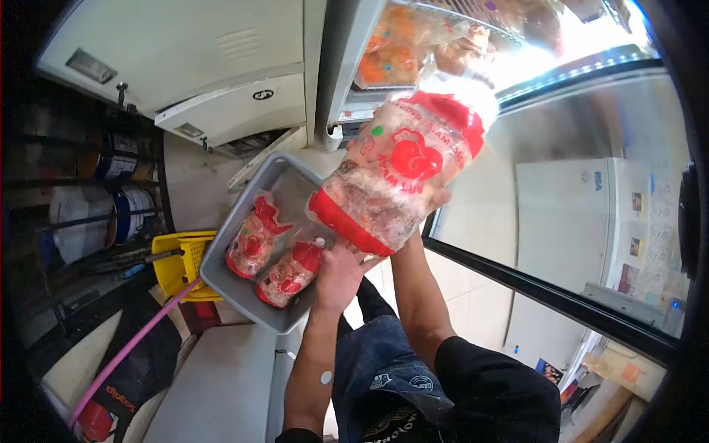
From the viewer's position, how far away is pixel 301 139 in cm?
79.0

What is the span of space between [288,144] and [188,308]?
3.236 ft

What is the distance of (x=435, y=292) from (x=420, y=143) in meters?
0.238

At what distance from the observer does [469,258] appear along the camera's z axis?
1.819 ft

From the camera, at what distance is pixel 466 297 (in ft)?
4.108

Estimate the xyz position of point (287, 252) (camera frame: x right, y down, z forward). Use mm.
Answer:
(-189, 100, 671)

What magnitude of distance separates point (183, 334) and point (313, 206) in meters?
1.011

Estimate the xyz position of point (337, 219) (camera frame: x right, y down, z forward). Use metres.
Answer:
(-0.013, 0.000, 0.244)

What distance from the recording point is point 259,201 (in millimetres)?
615

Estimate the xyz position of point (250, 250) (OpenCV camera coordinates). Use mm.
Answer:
(-289, 88, 617)

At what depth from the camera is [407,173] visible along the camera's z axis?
0.753 ft

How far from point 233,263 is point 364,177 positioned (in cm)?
57.3

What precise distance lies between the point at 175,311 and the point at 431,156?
1.171 m

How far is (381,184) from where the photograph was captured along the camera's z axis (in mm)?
229

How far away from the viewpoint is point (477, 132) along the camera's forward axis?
0.846ft

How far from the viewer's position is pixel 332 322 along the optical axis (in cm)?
31.0

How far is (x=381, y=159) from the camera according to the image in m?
0.235
